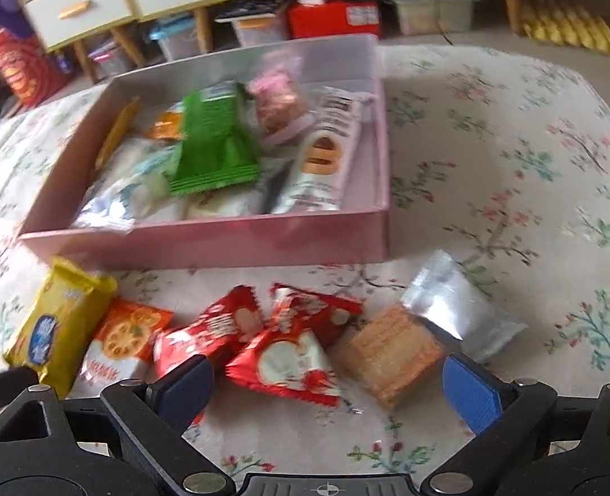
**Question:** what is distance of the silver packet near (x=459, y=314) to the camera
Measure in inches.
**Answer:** 7.4 inches

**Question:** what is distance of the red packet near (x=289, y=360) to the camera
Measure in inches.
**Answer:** 7.0 inches

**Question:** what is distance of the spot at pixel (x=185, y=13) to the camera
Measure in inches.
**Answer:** 40.9 inches

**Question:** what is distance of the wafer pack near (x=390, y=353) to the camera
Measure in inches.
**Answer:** 7.2 inches

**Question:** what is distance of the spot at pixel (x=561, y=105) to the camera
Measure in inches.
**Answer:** 11.3 inches

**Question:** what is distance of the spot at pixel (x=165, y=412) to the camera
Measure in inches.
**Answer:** 3.7 inches

